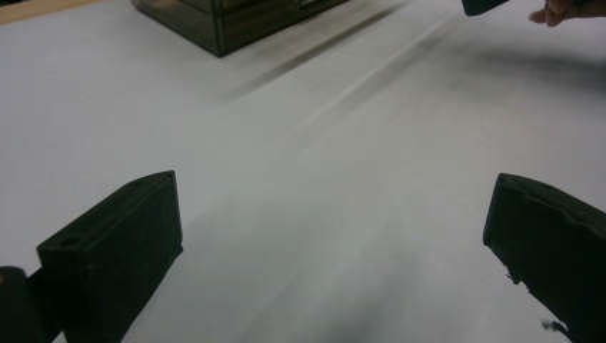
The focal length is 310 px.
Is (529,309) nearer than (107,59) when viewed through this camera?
Yes

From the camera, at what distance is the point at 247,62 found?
0.852 ft

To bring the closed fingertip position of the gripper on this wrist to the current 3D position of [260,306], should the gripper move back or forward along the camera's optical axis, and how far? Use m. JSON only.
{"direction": "forward", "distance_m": 0.021}

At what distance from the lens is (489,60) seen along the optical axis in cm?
29.3

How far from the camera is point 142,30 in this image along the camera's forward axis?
28.0cm

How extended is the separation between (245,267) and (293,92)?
0.141 m

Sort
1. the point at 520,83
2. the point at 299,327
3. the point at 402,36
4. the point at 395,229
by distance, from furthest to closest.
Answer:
the point at 402,36, the point at 520,83, the point at 395,229, the point at 299,327

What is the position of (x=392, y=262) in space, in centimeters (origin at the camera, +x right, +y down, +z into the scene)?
(4.4, 4.4, 15.2)

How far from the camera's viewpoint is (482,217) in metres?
0.174

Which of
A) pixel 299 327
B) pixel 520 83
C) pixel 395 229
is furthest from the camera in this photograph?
pixel 520 83

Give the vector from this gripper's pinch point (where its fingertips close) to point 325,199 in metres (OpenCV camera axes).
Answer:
(0.003, 0.008, 0.060)

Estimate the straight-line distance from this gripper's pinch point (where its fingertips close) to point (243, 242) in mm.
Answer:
62

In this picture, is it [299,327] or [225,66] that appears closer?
[299,327]

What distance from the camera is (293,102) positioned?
0.751 feet

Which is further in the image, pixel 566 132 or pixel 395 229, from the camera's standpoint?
pixel 566 132

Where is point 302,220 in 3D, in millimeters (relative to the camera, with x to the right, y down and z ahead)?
(0, 26, 164)

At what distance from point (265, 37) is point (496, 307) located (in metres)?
0.269

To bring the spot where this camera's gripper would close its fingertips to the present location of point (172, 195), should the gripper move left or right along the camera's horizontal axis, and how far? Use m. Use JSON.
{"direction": "left", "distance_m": 0.044}

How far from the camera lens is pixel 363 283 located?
0.144 meters

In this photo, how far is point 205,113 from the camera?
8.40 inches

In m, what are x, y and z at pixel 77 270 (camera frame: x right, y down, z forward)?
(-0.040, 0.018, 0.055)

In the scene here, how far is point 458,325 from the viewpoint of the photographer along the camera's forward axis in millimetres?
135

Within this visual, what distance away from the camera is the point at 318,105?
0.750ft

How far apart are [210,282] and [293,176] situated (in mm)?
73

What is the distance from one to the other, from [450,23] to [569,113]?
15.8cm

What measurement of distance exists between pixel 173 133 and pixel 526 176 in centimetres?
22.8

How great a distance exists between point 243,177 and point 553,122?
0.783ft
